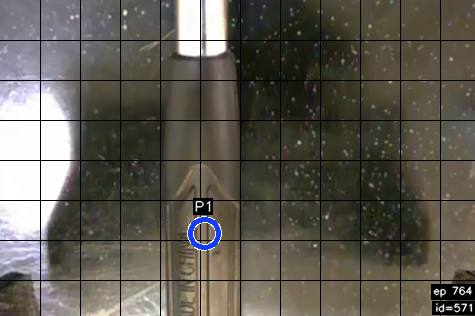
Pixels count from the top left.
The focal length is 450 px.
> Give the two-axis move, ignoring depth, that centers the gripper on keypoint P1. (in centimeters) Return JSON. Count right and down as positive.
{"right_cm": -0.9, "down_cm": -1.1}
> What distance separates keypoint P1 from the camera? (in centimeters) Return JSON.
{"value_cm": 9.6}
